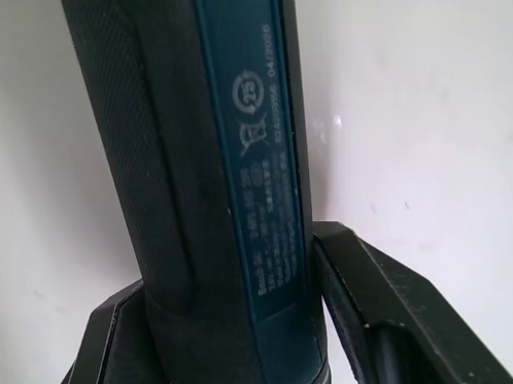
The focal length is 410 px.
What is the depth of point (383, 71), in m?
0.09
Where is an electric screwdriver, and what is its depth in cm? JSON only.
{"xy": [193, 81], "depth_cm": 5.8}
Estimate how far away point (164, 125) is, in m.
0.06
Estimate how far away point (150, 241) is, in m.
0.07
